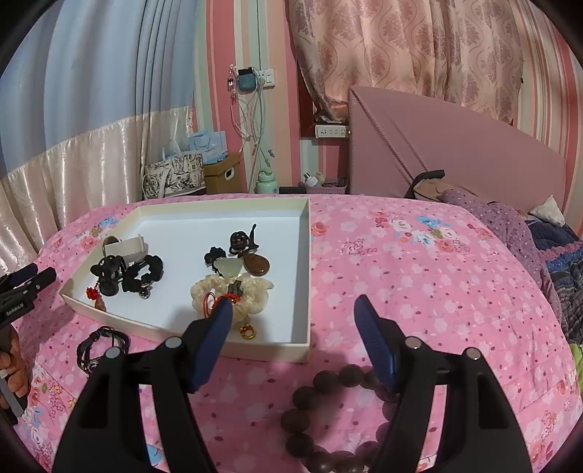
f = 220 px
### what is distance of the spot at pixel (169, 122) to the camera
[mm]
About 838 millimetres.

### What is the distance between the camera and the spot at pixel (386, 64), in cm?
That's 72.8 centimetres.

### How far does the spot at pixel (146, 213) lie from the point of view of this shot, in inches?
It's about 14.2 inches away.

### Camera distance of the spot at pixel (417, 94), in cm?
It's 75.1 centimetres away.

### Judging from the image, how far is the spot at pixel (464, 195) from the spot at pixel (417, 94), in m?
It's about 0.505 metres.

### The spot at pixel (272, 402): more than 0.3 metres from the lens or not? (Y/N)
N.

